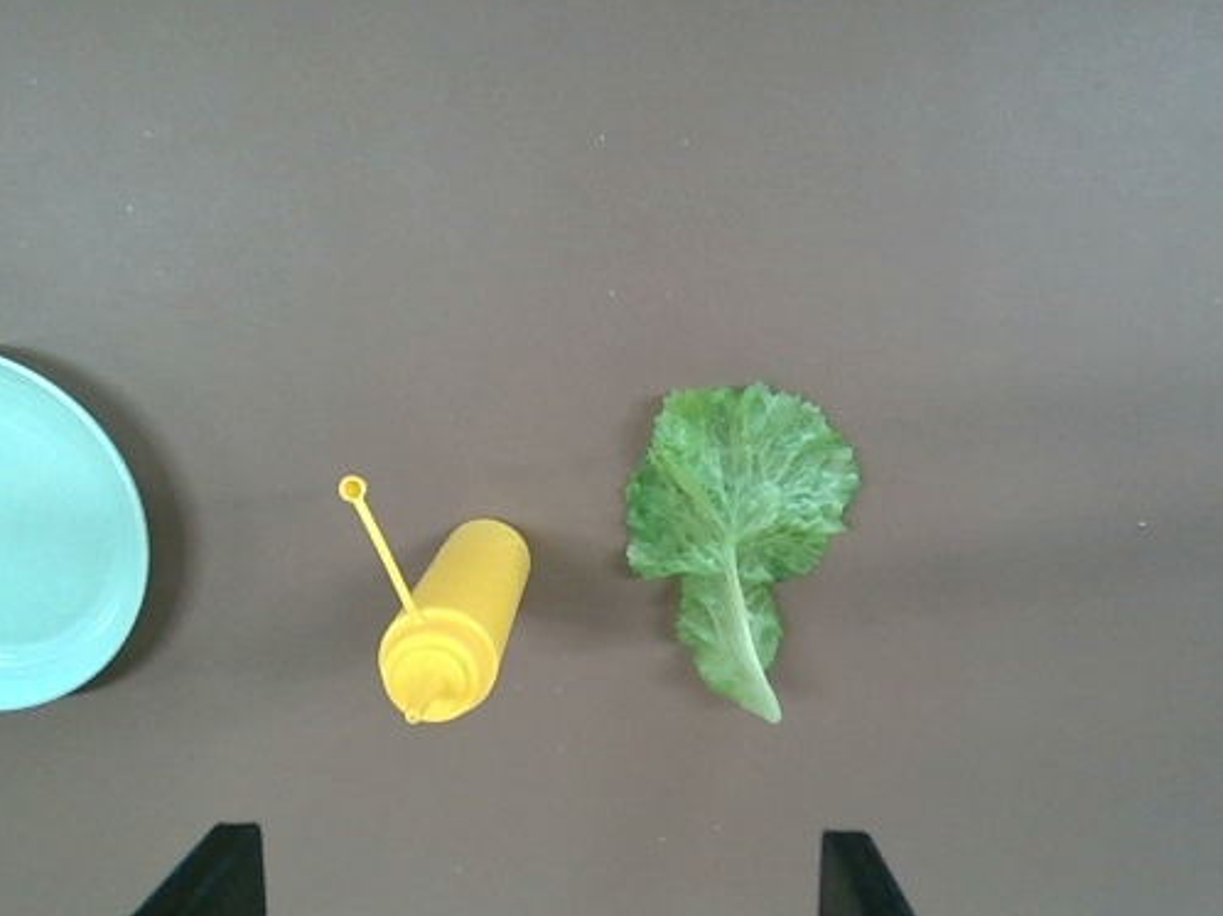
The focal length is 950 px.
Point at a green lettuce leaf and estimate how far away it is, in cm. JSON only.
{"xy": [745, 480], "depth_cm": 48.3}
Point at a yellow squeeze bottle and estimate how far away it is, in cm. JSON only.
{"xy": [440, 656], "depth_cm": 36.2}
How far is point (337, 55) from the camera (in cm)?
45.2
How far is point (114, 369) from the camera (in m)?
0.491
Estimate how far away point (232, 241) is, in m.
0.474
